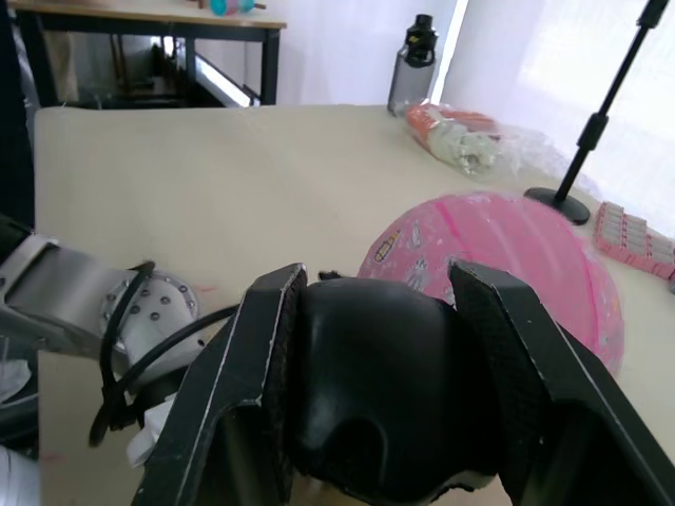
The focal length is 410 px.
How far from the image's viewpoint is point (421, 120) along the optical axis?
775 mm

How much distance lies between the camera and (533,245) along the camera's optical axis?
0.243m

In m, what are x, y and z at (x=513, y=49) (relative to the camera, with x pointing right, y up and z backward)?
(0.398, 0.460, -0.929)

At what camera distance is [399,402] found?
0.215 ft

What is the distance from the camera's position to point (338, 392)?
6.7 cm

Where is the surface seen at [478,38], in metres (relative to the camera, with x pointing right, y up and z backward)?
(0.344, 0.523, -1.004)

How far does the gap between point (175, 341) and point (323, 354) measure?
0.184 metres

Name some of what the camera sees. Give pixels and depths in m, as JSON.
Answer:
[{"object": "black T-handle", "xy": [385, 391], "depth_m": 0.066}]

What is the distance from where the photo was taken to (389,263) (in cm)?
26.9

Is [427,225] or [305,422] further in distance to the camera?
[427,225]

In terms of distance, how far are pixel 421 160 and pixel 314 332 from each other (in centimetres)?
71.4

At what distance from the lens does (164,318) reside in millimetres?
251

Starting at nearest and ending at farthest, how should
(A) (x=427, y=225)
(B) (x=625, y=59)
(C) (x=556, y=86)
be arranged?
(A) (x=427, y=225) → (B) (x=625, y=59) → (C) (x=556, y=86)

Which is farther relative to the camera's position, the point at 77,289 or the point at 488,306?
the point at 77,289

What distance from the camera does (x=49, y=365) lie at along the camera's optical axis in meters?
0.306

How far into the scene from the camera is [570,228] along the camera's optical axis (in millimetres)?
258

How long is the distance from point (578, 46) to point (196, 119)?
0.763 meters

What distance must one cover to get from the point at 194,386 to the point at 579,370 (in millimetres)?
58
